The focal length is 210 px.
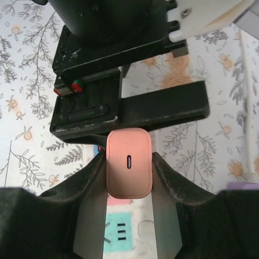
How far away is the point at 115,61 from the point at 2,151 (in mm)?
186

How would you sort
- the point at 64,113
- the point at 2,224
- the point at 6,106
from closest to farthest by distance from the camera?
the point at 2,224 < the point at 64,113 < the point at 6,106

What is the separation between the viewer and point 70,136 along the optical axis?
0.464 feet

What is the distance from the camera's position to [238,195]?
0.034 metres

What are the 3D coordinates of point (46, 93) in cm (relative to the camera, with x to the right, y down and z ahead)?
(-9.9, -4.3, 25.4)

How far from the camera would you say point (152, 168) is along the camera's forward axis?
12.6 cm

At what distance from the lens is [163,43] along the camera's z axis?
114 mm

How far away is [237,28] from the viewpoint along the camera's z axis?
29.0cm

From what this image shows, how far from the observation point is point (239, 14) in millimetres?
104

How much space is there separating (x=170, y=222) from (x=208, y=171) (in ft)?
0.637

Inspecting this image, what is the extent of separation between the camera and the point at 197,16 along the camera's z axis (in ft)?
0.362

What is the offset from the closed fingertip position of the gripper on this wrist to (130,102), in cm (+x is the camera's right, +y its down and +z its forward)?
(0.0, -3.5, -1.8)

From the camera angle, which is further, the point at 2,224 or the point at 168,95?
the point at 168,95

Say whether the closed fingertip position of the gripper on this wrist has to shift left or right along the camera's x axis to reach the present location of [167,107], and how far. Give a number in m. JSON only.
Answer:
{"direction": "right", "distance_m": 0.021}

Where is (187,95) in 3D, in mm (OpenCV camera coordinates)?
(32, -19, 117)

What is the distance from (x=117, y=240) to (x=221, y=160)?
0.495ft

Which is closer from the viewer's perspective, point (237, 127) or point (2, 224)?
point (2, 224)

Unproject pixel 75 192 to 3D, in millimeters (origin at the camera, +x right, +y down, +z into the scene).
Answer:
(-19, 23, 77)

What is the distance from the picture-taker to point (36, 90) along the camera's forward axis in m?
0.253

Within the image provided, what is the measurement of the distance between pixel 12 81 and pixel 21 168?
0.339 feet

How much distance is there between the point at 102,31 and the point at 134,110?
49 millimetres

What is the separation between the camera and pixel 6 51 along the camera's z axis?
26.0 centimetres

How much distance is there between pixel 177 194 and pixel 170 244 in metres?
0.019

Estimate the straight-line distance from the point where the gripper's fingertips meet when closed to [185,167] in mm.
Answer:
121

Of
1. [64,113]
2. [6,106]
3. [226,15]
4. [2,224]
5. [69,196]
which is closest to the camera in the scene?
[2,224]

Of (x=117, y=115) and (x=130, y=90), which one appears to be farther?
(x=130, y=90)

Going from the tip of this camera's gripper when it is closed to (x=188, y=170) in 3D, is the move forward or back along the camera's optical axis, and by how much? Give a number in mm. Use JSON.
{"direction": "forward", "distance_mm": 98}
